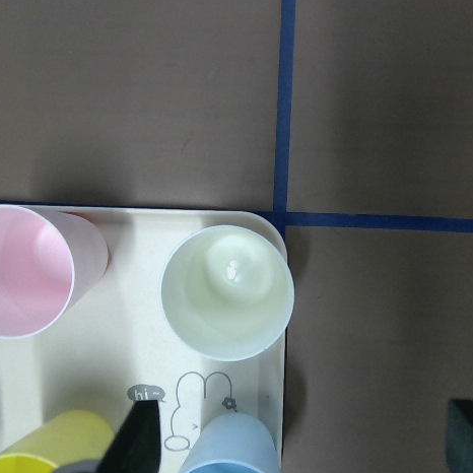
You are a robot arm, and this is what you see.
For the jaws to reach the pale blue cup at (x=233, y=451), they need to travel 1.4 in to the left, 3.4 in down and 4.8 in forward.
